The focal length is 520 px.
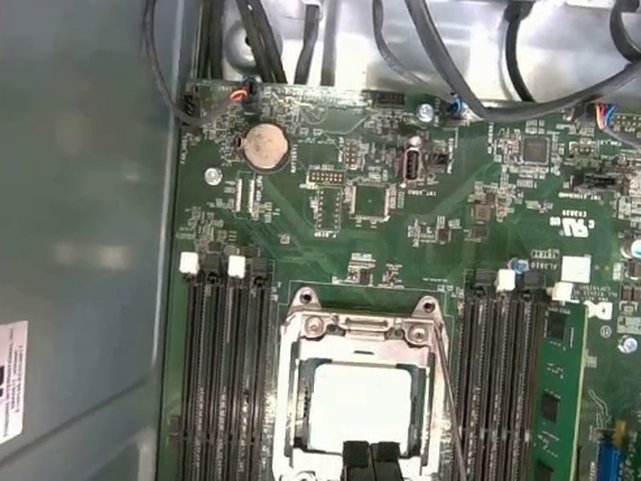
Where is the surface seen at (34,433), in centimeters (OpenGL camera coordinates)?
(-7.9, -5.3, -14.2)

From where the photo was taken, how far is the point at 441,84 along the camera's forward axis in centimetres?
24.8

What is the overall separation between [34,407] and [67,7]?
0.365ft

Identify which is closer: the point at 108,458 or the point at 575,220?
the point at 108,458

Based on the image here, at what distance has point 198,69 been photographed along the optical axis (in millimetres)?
254

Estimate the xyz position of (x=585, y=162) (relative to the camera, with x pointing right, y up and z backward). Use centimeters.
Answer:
(12.1, 3.6, -23.2)

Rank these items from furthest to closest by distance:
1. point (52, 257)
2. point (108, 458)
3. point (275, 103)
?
point (275, 103) → point (108, 458) → point (52, 257)

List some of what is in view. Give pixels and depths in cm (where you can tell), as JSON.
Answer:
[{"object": "wire lever", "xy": [455, 434]}, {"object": "cpu cover", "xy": [356, 327], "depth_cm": 22.7}]

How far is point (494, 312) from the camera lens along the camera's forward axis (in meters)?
0.227

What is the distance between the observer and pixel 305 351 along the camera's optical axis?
227 millimetres

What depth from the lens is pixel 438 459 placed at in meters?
0.228

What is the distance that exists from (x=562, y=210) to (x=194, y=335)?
0.577ft

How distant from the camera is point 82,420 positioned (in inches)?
6.66

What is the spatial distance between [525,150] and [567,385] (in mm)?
105

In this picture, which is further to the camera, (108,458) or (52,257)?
(108,458)

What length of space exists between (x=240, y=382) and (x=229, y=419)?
1.7 centimetres

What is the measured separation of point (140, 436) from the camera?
0.717ft

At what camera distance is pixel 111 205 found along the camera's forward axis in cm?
18.3
